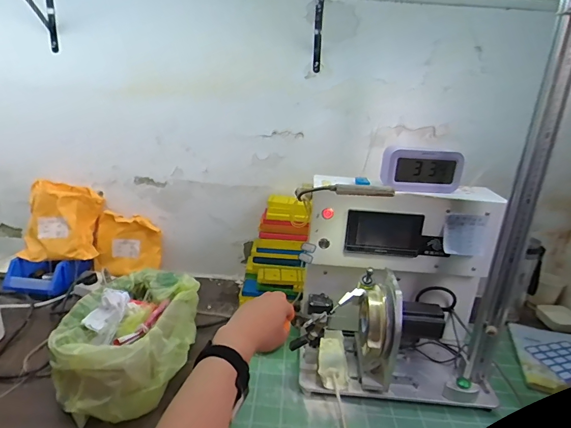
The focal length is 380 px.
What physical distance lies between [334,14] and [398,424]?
83.1 cm

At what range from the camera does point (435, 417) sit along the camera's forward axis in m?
0.63

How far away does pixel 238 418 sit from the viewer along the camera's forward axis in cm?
60.4

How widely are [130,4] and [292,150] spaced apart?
1.557 feet

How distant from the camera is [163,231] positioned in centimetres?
97.4

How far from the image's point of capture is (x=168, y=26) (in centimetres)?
84.8

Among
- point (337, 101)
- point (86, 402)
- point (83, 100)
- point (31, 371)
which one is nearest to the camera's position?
point (86, 402)

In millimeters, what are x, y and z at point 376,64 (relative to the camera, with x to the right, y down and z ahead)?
(221, -364, 922)

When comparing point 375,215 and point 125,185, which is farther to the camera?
point 125,185

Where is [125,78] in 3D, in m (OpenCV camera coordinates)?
(-0.371, -0.316, 0.882)

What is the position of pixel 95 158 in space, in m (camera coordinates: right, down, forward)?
(-0.477, -0.138, 0.951)

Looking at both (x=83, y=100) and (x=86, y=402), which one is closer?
(x=86, y=402)

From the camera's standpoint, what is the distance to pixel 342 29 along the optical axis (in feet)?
2.88

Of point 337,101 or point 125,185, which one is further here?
point 125,185

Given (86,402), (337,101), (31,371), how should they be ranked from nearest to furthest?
(86,402) < (31,371) < (337,101)

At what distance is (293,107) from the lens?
86.9cm

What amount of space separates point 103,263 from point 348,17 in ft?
2.75

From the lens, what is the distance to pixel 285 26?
816mm

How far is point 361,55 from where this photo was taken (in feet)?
3.01

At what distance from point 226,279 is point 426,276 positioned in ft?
1.71

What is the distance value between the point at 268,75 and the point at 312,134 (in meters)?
0.17

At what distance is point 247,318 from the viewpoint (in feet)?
1.75

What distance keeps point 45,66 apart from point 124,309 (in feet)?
2.00
